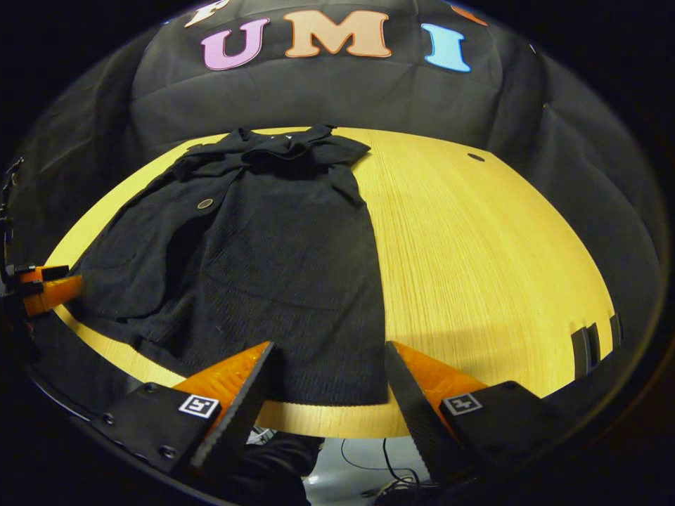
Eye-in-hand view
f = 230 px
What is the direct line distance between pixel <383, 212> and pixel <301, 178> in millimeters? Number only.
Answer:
129
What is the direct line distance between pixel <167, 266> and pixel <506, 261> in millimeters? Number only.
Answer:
336
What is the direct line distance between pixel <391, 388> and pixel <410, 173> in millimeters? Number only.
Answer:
352
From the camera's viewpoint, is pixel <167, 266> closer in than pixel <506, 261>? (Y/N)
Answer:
Y
